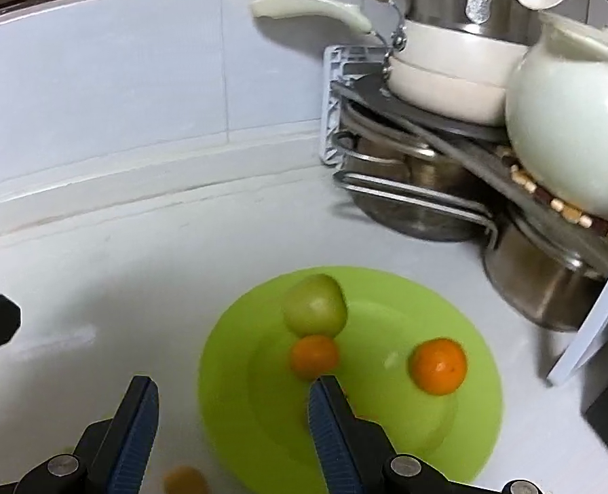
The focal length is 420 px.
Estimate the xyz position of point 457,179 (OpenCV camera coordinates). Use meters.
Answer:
(0.153, -0.067, 0.391)

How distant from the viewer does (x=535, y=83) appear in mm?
250

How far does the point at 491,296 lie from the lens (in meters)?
0.383

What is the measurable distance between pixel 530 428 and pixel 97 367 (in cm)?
34.0

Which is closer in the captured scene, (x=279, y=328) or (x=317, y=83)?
(x=279, y=328)

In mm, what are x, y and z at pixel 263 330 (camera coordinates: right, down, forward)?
(-30, 64, 316)

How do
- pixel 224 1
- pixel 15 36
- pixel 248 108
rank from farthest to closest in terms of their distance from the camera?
pixel 248 108 > pixel 224 1 > pixel 15 36

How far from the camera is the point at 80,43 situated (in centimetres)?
35.5

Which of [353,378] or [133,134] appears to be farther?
[133,134]

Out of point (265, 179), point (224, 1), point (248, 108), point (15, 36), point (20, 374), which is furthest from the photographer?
point (265, 179)

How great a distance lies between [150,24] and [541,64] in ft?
1.224

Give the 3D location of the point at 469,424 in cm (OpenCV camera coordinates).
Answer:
(11.9, 11.8, 25.4)

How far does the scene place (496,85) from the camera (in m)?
0.339

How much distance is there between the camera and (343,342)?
1.050 feet

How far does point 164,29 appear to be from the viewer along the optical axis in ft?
1.286

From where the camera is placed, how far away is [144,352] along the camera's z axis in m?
0.300

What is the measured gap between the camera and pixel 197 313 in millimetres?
339

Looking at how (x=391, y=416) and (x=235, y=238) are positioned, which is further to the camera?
(x=235, y=238)

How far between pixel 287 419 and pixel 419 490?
0.208m

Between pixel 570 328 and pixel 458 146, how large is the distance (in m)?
0.202

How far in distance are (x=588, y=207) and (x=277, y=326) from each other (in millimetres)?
257

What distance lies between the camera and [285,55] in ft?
1.550

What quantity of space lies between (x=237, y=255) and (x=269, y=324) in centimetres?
10.6
